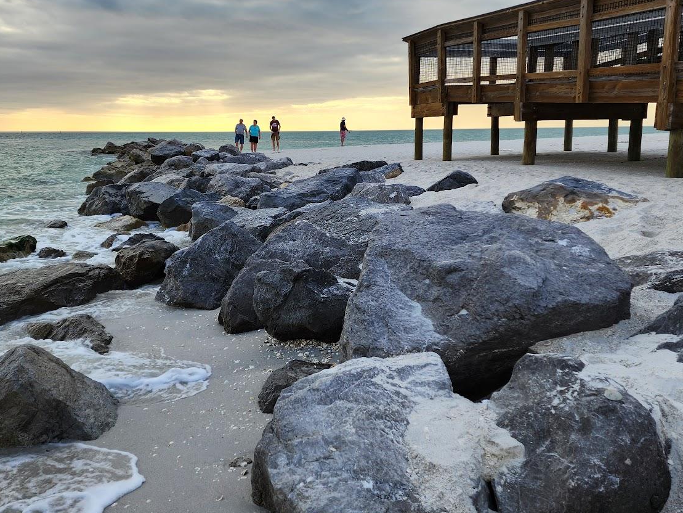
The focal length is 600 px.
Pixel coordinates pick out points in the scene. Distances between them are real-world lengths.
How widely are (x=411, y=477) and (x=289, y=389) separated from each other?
0.83 m

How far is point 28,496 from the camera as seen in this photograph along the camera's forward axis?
10.2 ft

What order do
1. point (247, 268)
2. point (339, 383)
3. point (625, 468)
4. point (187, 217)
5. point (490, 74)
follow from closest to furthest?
1. point (625, 468)
2. point (339, 383)
3. point (247, 268)
4. point (187, 217)
5. point (490, 74)

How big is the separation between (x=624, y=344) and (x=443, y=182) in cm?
697

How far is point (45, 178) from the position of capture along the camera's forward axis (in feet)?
85.0

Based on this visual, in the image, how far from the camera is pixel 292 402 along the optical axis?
3017mm

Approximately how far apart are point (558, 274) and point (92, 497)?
2952mm

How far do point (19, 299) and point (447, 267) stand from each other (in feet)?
15.2

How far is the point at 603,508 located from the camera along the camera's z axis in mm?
2447

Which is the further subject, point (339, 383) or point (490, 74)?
point (490, 74)

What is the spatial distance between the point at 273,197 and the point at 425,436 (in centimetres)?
763

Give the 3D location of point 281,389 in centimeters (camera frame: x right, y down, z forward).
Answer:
(-40, 86, 393)

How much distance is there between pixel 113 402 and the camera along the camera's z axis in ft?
13.5

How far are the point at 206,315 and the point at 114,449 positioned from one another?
2471mm

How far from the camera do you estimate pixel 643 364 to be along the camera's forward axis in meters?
3.33

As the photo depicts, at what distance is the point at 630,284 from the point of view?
3979 mm

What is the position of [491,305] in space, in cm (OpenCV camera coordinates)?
(87, 28, 362)

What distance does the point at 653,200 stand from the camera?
7.49 metres

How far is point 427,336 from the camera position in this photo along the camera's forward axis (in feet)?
11.9

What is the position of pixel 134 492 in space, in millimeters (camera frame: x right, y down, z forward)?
(-1095, 1243, 3127)

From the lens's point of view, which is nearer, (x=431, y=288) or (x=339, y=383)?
(x=339, y=383)

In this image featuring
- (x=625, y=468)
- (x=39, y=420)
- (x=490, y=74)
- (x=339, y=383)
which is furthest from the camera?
(x=490, y=74)
